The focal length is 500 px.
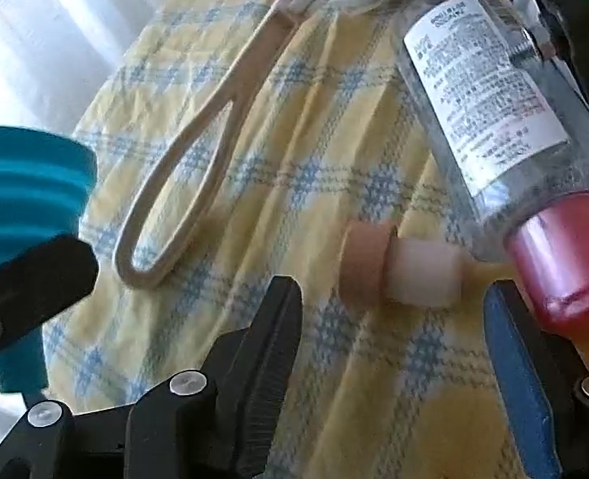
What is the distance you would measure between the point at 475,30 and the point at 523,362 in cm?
10.1

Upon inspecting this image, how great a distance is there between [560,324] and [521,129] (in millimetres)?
49

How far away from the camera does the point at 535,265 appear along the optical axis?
106 mm

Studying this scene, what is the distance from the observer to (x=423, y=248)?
0.420ft

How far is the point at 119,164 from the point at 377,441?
172 millimetres

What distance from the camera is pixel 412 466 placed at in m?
0.116

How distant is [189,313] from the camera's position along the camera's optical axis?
6.62 inches

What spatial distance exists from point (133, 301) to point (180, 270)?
23 mm

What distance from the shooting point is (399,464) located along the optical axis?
118 millimetres

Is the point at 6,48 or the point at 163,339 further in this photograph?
the point at 6,48

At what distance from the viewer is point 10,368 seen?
0.384 feet

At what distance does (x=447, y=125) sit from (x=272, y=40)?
3.93 inches

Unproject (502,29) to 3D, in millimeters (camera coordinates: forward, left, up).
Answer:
(129, -61, 61)

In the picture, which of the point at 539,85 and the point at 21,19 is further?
the point at 21,19

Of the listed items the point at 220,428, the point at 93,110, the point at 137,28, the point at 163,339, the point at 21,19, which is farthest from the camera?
the point at 137,28

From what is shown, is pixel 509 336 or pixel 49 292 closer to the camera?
pixel 509 336

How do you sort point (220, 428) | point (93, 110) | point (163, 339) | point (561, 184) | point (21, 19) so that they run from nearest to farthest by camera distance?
point (220, 428), point (561, 184), point (163, 339), point (93, 110), point (21, 19)

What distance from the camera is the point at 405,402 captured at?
12.5 centimetres

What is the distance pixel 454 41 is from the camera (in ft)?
0.444

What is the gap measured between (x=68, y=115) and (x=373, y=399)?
0.463 meters

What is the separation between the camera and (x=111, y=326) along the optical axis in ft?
0.596

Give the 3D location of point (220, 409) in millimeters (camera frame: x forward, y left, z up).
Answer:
(77, 13, -27)

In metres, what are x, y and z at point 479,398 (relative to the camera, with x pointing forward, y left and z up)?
(0.117, -0.045, -0.042)
